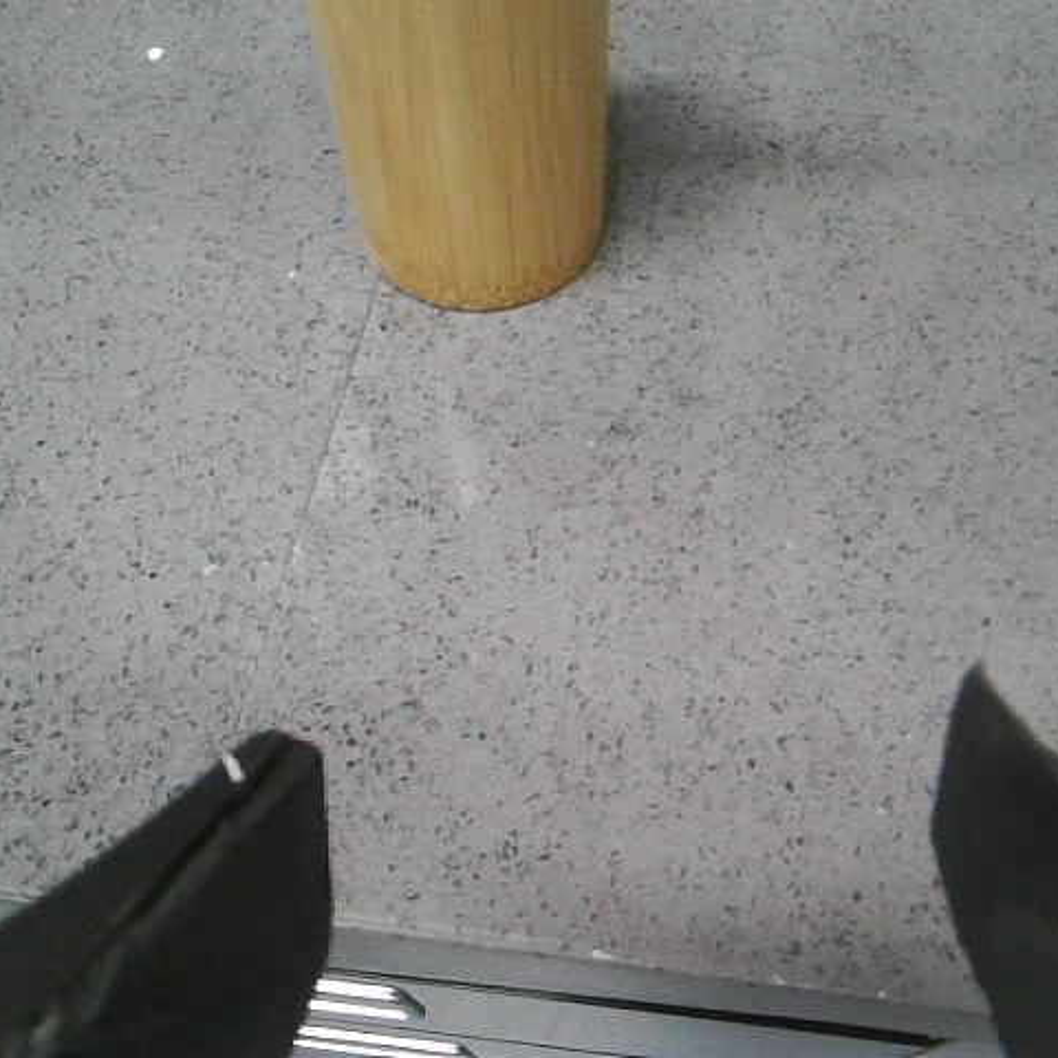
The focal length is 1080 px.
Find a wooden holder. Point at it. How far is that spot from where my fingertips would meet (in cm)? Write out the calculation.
Where the fingertips would meet: at (631, 801), depth: about 11.7 cm
Wooden holder: at (466, 100), depth: about 27.4 cm
Ahead = object depth - fingertip depth = 27.4 - 11.7 = 15.7 cm
Right of the fingertips: about -3.7 cm
Down from the fingertips: about -13.3 cm
Distance = sqrt(ahead^2 + right^2 + down^2) = sqrt(15.7^2 + (-3.7)^2 + (-13.3)^2) = 20.9 cm
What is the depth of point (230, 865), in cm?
9.1
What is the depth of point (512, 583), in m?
0.293
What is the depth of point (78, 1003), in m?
0.068
